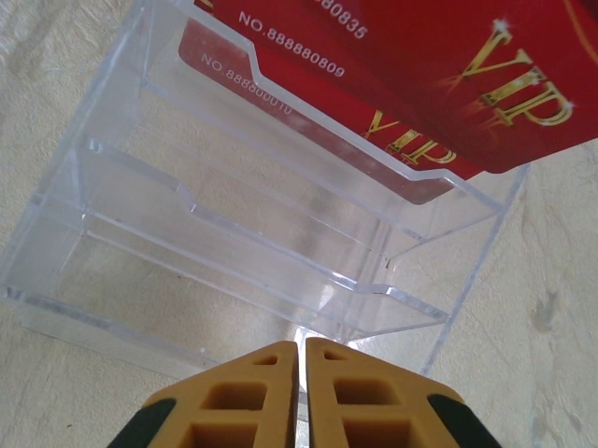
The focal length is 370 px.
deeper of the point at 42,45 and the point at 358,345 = point at 358,345
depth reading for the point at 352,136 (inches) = 4.1
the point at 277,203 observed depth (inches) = 5.4
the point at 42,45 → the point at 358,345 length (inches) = 6.0
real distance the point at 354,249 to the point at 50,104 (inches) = 4.6
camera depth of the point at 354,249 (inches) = 5.8
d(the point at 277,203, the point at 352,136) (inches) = 1.7
